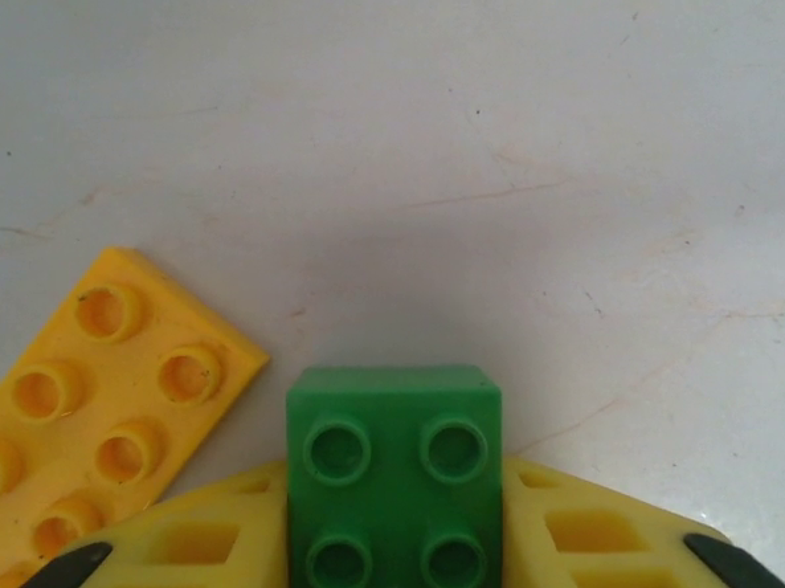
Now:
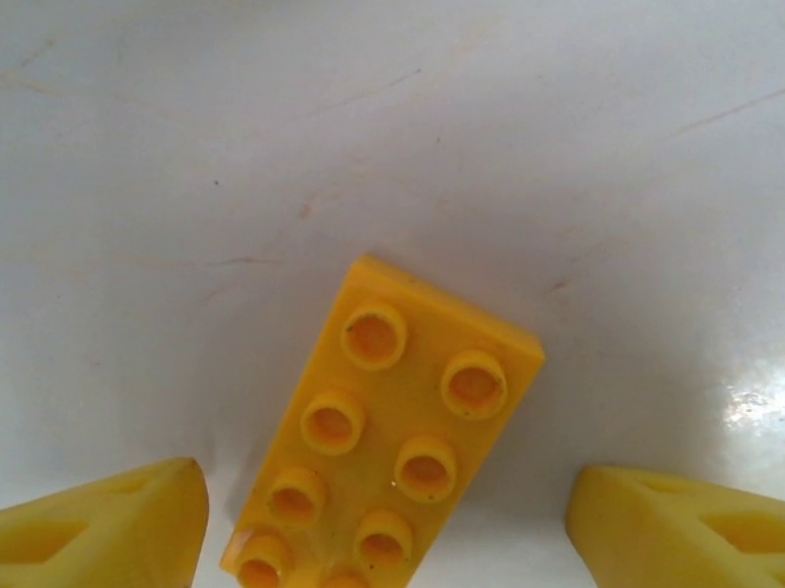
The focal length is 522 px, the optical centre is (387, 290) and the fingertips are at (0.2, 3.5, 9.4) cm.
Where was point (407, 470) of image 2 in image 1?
[103, 450]
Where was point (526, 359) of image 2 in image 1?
[242, 364]
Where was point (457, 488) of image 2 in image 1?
[150, 474]
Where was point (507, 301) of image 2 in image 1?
[251, 317]
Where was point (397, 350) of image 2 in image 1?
[123, 328]
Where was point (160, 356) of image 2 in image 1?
out of view
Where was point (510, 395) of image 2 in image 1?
[218, 390]
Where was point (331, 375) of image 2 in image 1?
[55, 342]
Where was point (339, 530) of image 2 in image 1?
[17, 510]
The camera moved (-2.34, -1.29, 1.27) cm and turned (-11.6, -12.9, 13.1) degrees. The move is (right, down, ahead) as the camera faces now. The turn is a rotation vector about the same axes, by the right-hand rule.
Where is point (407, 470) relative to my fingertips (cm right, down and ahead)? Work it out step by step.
In image 1: (103, 450)
Lens distortion: small
Corrected for the turn = (103, 450) rotated by (11.6, 12.9, -13.1) degrees = (275, 372)
Disparity in x = 275 - 407 = -132 px
Pixels from centre = 275 - 387 = -112 px
Depth = (focal length · move right - pixels from centre · move ahead) / disparity = (522 · (-2.34) - (-112) · 1.27) / (-132) = (-1221.48 - (-142.24)) / (-132) = -1079.24 / (-132) = 8.2 cm
Right of the camera = (x - centre x) · depth / focal length = (407 - 387) · 8.2 / 522 = 0.3 cm
Down from the camera = (y - centre y) · depth / focal length = (470 - 290) · 8.2 / 522 = 2.8 cm
From the fingertips = (right, down, depth) - fingertips = (0.3, 2.8, 8.2) - (0.2, 3.5, 9.4) = (0.1, -0.7, -1.2) cm
Is that point where the fingertips would close? maybe
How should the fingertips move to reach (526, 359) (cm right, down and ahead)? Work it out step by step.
In image 1: (242, 364)
Lens distortion: small
Corrected for the turn = (242, 364) rotated by (11.6, 12.9, -13.1) degrees = (371, 274)
Disparity in x = 371 - 526 = -155 px
Pixels from centre = 371 - 387 = -16 px
Depth = (focal length · move right - pixels from centre · move ahead) / disparity = (522 · (-2.34) - (-16) · 1.27) / (-155) = (-1221.48 - (-20.32)) / (-155) = -1201.16 / (-155) = 7.7 cm
Right of the camera = (x - centre x) · depth / focal length = (526 - 387) · 7.7 / 522 = 2.1 cm
Down from the camera = (y - centre y) · depth / focal length = (359 - 290) · 7.7 / 522 = 1.0 cm
From the fingertips = (right, down, depth) - fingertips = (2.1, 1.0, 7.7) - (0.2, 3.5, 9.4) = (1.9, -2.5, -1.7) cm
Is that point where the fingertips would close? no
